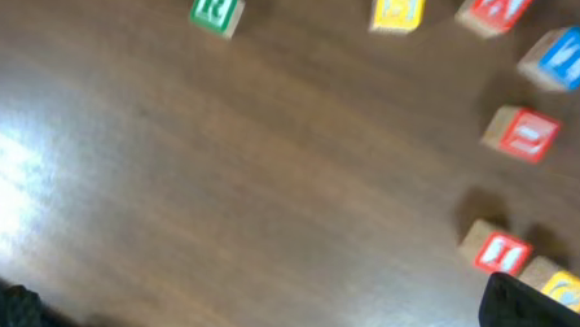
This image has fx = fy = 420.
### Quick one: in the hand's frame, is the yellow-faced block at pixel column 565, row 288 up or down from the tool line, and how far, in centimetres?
14.9 down

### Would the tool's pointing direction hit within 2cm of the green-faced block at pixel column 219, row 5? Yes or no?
No

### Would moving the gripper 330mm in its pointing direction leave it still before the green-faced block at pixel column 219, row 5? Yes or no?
No

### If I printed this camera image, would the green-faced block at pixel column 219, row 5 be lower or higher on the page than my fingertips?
Higher

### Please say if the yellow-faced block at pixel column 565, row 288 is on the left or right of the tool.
right

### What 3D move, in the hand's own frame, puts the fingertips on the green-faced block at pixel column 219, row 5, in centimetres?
2.1 left; 3.6 up; 25.5 forward

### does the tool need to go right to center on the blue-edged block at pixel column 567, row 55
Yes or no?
Yes

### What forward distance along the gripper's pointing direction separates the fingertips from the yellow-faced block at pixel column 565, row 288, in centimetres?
16.3

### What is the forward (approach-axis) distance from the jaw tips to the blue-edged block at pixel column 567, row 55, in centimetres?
21.1

